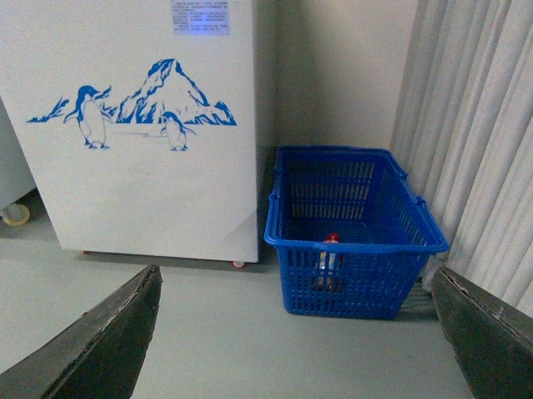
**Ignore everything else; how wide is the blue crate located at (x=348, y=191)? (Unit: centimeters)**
about 32.6 cm

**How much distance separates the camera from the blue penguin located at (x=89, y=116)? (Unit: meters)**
about 0.658 m

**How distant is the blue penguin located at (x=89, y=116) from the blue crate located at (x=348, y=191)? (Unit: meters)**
about 0.692 m

